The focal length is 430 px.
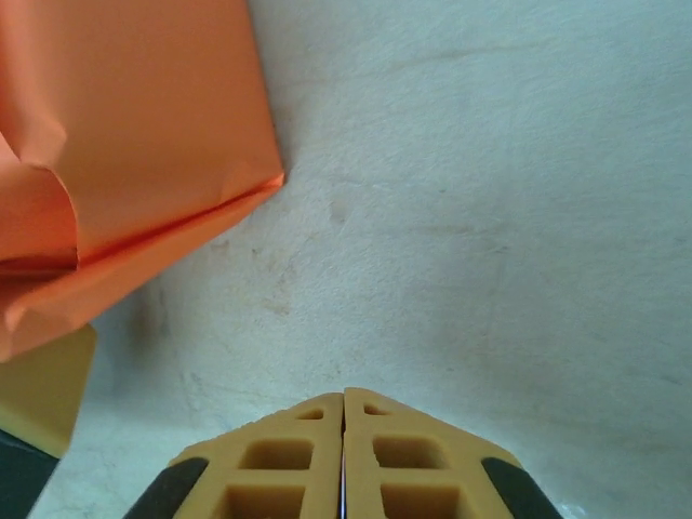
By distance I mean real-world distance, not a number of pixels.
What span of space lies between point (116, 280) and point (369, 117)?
80mm

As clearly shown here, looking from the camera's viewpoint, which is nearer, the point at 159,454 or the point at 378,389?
the point at 378,389

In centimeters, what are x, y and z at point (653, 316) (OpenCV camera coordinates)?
(6.5, 1.2, 8.9)

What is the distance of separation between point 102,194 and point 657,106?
119 mm

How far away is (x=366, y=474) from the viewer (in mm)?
60

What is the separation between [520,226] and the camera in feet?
0.33

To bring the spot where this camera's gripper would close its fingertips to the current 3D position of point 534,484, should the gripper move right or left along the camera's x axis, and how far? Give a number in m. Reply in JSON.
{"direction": "right", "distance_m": 0.026}

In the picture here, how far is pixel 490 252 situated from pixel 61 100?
0.329 feet

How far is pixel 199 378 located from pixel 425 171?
11.2cm

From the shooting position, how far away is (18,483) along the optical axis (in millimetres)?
115

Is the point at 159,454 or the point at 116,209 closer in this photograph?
the point at 116,209

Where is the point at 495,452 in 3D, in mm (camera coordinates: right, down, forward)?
(24, 31, 66)

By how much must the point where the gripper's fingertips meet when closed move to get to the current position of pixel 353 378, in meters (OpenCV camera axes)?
(0.002, 0.002, 0.032)

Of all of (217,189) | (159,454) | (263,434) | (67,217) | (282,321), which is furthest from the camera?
(159,454)

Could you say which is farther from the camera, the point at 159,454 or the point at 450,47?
the point at 159,454

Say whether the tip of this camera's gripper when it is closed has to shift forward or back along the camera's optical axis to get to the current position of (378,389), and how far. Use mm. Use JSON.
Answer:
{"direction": "forward", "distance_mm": 28}

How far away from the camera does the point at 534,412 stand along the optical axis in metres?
0.10

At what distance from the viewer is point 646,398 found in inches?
3.55

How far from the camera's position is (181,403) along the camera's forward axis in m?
0.16

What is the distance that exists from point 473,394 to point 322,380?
4.6 centimetres

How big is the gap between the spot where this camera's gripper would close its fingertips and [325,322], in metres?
0.04

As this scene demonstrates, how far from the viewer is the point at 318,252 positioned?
0.13m

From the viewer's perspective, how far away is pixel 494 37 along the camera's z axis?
0.10 meters

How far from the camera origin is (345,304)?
0.13 metres

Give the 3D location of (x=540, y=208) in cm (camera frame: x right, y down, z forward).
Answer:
(4.6, -1.1, 9.9)

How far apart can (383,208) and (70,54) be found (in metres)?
0.08

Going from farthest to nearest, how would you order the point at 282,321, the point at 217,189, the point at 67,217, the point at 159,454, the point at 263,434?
the point at 159,454
the point at 282,321
the point at 217,189
the point at 67,217
the point at 263,434
